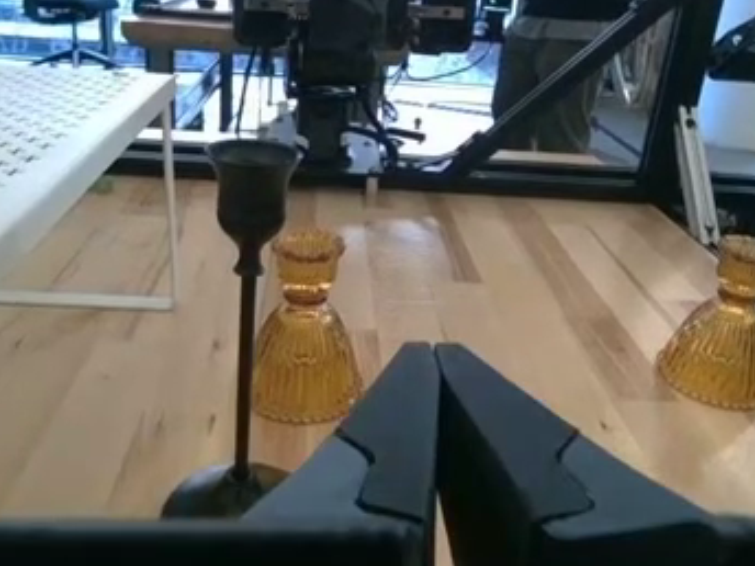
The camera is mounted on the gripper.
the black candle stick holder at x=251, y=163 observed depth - 23.7 cm
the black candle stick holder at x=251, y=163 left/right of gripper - left
